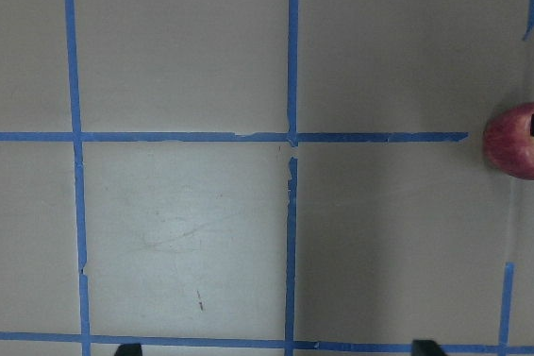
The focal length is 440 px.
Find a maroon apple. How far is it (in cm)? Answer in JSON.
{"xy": [511, 135], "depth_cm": 42.0}
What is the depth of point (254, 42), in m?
0.459
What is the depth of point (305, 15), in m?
0.452
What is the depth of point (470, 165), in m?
0.466
